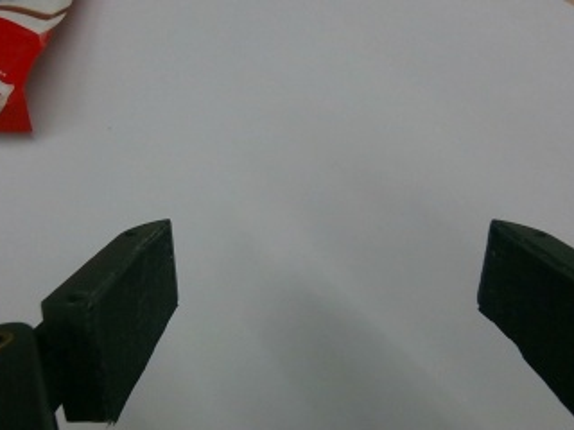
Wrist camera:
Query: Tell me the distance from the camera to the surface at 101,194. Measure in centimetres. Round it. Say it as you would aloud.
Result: Sixteen centimetres
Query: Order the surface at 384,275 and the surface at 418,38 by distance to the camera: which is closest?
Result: The surface at 384,275
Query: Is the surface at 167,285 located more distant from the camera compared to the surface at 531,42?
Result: No
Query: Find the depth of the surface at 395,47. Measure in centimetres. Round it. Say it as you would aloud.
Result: Twenty-four centimetres
